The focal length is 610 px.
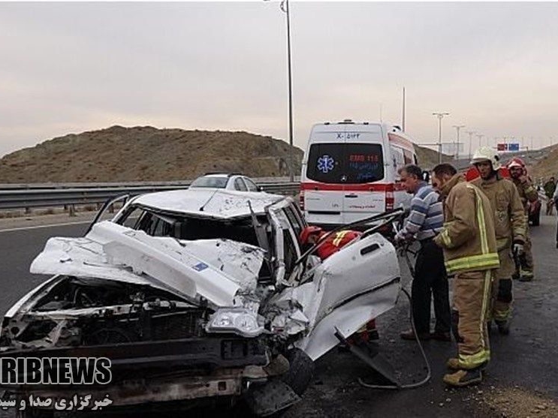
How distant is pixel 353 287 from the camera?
469cm

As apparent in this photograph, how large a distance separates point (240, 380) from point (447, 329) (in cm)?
339

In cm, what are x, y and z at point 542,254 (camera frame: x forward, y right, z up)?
(1237, 535, -93)

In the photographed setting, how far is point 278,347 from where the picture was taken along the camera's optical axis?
12.4 ft

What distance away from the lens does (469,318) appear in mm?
5038

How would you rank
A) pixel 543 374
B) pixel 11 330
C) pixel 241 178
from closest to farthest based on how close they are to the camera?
pixel 11 330 < pixel 543 374 < pixel 241 178

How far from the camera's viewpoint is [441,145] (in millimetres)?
56360

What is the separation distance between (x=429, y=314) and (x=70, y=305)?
371 cm

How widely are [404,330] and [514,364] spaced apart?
1.30 meters

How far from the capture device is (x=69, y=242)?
14.6ft

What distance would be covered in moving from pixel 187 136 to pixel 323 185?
6053 centimetres

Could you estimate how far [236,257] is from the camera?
4227mm

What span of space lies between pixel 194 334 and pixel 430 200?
3.31 metres

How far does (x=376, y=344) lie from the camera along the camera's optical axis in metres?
5.99

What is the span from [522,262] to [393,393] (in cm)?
566

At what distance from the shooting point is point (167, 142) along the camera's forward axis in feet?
233

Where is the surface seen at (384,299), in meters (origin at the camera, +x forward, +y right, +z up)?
(5.09, 0.88, -0.75)

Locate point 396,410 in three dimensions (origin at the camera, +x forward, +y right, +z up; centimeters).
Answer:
(440, 85, -145)

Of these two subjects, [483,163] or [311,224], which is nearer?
[483,163]

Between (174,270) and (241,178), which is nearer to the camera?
(174,270)

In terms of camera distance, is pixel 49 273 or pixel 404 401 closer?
pixel 49 273

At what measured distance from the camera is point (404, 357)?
5645mm

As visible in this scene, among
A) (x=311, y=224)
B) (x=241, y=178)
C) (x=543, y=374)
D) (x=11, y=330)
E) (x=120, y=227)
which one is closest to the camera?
(x=11, y=330)
